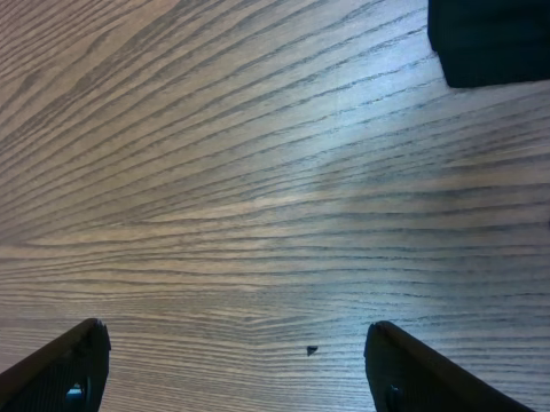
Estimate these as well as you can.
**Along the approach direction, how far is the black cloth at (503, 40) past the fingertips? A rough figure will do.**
8 centimeters

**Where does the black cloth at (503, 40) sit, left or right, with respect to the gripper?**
Right

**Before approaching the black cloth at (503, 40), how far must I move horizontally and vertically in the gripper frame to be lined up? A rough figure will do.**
Right by 10 centimeters; up by 7 centimeters

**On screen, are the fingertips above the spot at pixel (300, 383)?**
Yes

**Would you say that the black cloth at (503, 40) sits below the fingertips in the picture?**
No

